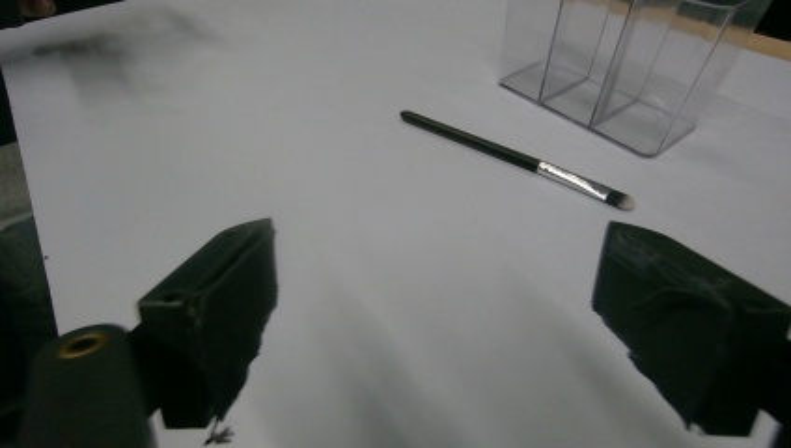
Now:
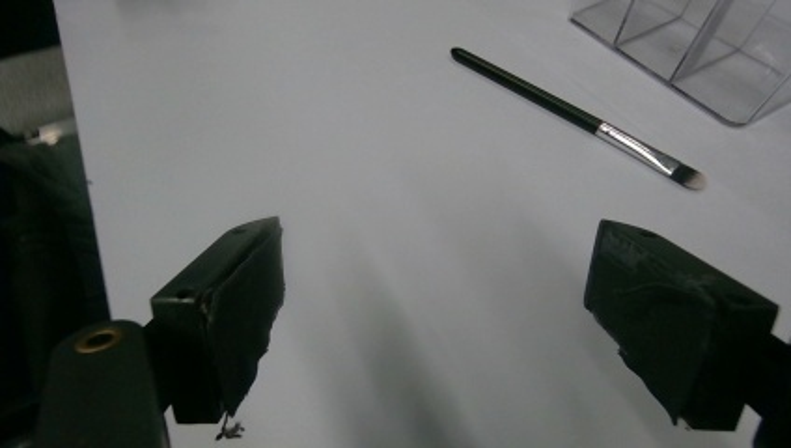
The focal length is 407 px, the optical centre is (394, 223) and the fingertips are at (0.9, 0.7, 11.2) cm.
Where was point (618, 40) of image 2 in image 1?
[541, 97]
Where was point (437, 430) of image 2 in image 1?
out of view
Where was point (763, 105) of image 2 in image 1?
[664, 139]
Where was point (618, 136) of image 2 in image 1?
[556, 171]
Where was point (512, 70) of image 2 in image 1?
[456, 125]
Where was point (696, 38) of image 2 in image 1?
[602, 92]
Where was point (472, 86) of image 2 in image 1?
[423, 142]
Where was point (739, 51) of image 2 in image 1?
[638, 100]
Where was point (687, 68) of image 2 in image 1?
[600, 115]
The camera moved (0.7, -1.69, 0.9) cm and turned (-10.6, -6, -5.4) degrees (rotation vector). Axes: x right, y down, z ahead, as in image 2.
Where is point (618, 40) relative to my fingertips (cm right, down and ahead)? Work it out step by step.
Match in image 1: (541, 97)
Lens distortion: small
Corrected for the turn = (541, 97) rotated by (10.6, 6, 5.4) degrees = (622, 19)
Parallax in y = 19 − 40 = -21 px
Pixels from centre = 19 − 223 = -204 px
Depth = (focal length × move down − pixels from centre × move ahead) ÷ parallax = (407 × (-1.69) − (-204) × 0.9) ÷ (-21) = (-687.83 − (-183.6)) ÷ (-21) = -504.23 ÷ (-21) = 24.0 cm
Right of the camera = (x − centre x) × depth ÷ focal length = (618 − 394) × 24.0 ÷ 407 = 13.2 cm
Down from the camera = (y − centre y) × depth ÷ focal length = (40 − 223) × 24.0 ÷ 407 = -10.8 cm
From the fingertips = (right, down, depth) − fingertips = (13.2, -10.8, 24.0) − (0.9, 0.7, 11.2) = (12.3, -11.5, 12.8) cm
Between the fingers? no
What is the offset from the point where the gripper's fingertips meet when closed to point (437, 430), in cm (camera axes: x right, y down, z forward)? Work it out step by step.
Match in image 1: out of view, so can't triangulate
Depth ≈ 14.0 cm
Right of the camera = (x − centre x) × depth ÷ focal length = (437 − 394) × 14.0 ÷ 407 = 1.5 cm
Down from the camera = (y − centre y) × depth ÷ focal length = (430 − 223) × 14.0 ÷ 407 = 7.1 cm
From the fingertips = (right, down, depth) − fingertips = (1.5, 7.1, 14.0) − (0.9, 0.7, 11.2) = (0.6, 6.4, 2.8) cm
Between the fingers? no
